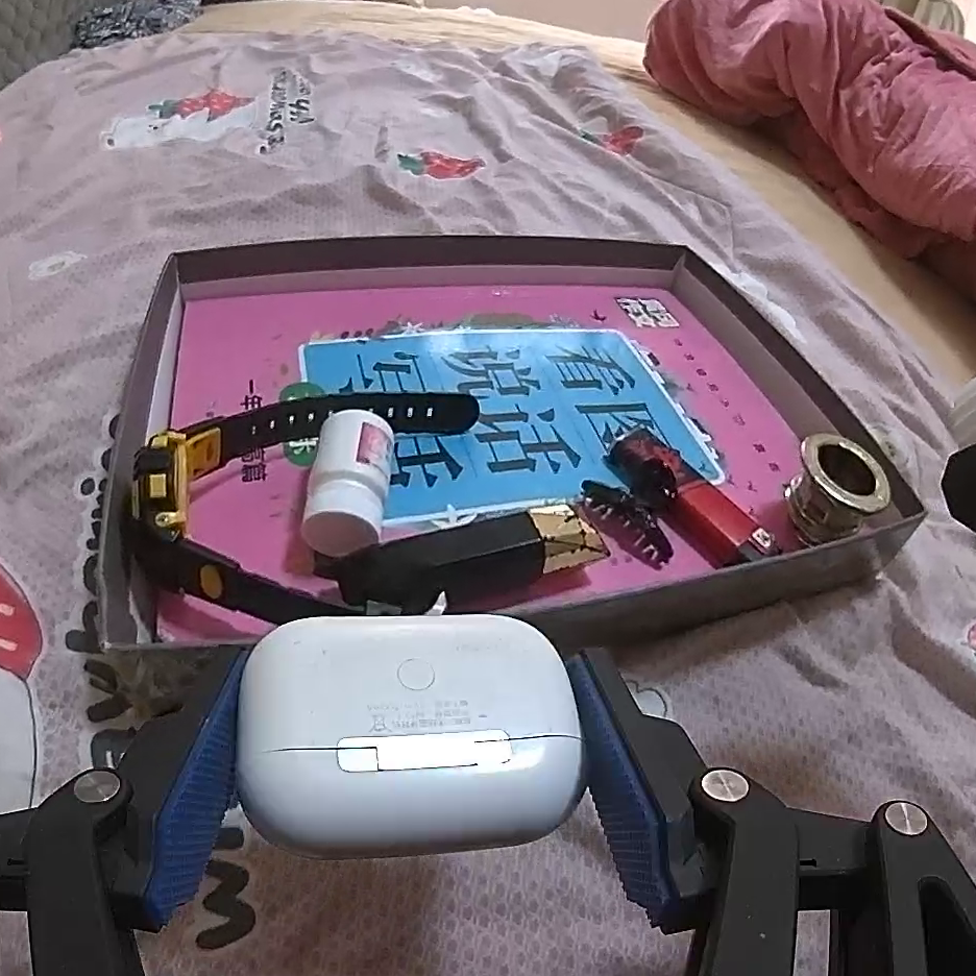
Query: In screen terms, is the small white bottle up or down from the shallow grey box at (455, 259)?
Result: down
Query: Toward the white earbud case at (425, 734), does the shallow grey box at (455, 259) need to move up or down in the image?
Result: down
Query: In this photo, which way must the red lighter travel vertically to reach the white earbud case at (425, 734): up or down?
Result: down
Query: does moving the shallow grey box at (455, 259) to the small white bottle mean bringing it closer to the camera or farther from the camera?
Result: closer
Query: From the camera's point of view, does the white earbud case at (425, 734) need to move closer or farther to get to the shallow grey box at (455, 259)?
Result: farther
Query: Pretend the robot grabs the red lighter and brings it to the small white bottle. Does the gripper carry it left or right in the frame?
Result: left
